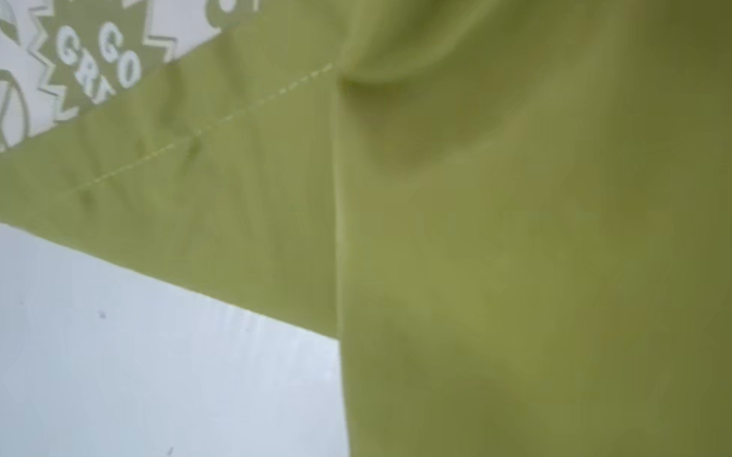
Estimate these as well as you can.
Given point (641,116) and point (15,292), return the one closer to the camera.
Point (641,116)
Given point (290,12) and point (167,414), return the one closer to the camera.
Point (290,12)
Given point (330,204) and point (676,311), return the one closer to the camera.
Point (676,311)
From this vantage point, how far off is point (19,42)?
Approx. 16.3 cm
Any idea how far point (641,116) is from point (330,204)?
Approx. 5.9 cm
